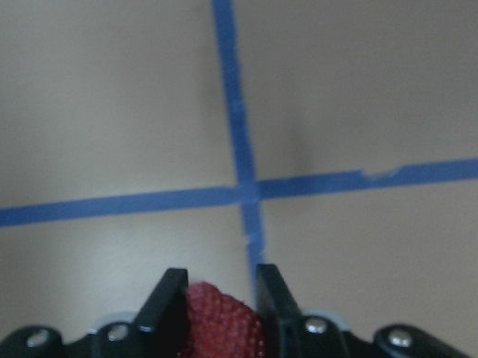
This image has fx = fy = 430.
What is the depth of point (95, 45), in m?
0.210
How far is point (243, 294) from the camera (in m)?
0.214
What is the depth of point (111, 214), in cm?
21.8
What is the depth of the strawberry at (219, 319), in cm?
12.9
